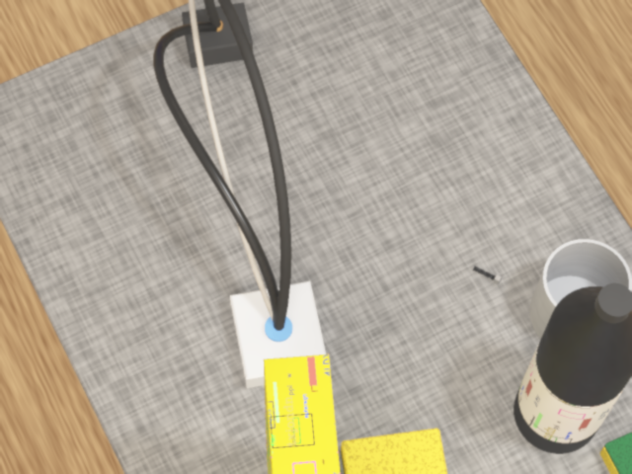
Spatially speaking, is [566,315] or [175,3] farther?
[175,3]

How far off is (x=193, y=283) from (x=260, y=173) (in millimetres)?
146

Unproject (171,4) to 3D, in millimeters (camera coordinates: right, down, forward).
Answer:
(-253, -406, 2740)

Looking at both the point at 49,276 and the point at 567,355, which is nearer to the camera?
the point at 567,355

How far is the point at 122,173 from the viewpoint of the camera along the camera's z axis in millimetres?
1690

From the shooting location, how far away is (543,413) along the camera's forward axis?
1.49 m

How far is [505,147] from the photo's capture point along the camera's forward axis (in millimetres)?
1712

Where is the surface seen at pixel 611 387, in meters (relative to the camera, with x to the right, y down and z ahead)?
(0.261, 0.133, 1.387)

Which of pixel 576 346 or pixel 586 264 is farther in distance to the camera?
pixel 586 264

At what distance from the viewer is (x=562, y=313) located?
4.493ft

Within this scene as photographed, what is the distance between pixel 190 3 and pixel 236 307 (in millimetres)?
310

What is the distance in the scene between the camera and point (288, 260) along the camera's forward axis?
151.6 centimetres

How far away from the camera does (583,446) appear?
157.6 cm

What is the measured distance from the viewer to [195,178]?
1690mm

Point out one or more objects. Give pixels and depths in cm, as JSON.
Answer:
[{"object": "bottle", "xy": [577, 369], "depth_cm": 136.1}]

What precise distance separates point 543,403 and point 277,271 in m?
0.33

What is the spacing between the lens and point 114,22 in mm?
2724

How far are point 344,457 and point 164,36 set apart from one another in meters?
0.47
